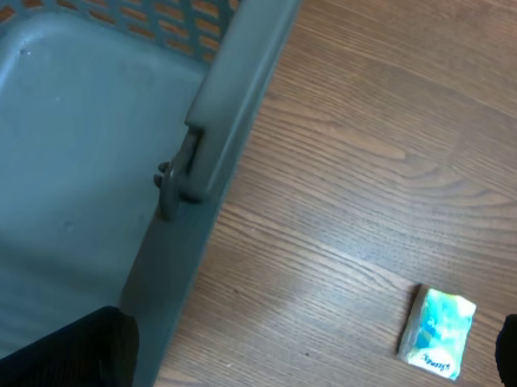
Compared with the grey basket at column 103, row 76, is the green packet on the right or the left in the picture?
right
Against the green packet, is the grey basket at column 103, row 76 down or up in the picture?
up
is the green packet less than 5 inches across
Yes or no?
yes
